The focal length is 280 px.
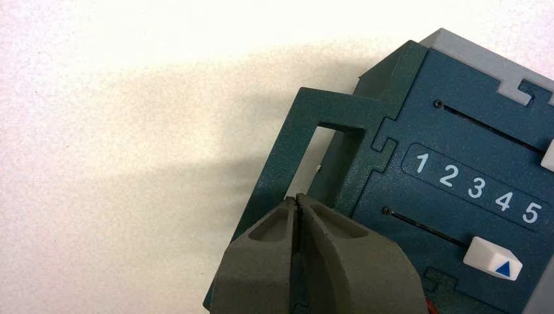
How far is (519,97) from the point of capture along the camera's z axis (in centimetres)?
13.2

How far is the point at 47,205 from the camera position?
22.2cm

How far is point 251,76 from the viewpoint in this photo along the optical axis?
21.5cm

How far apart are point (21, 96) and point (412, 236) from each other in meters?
0.29

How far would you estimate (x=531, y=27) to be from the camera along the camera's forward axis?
21.3 centimetres

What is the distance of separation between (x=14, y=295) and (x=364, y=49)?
339mm

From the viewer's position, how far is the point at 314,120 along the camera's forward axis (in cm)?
13.3

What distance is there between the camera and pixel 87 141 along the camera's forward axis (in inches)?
8.60

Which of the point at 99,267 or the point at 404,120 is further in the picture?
the point at 99,267

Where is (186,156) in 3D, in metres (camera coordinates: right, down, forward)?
(-0.069, -0.002, 0.220)

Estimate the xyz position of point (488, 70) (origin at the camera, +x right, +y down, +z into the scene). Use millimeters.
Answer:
(99, -41, 131)

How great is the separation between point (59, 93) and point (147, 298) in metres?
0.18

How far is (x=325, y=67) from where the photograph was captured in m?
0.21

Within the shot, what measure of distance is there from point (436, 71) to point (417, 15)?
0.11 m

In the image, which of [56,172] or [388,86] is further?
[56,172]

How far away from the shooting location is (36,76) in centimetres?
21.5

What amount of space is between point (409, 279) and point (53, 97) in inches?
10.34

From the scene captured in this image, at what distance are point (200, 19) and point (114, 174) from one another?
136mm

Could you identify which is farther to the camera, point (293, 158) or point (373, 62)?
point (373, 62)

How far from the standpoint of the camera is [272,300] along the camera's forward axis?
0.07 metres

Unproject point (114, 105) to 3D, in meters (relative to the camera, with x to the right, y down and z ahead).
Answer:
(-0.124, -0.040, 0.217)
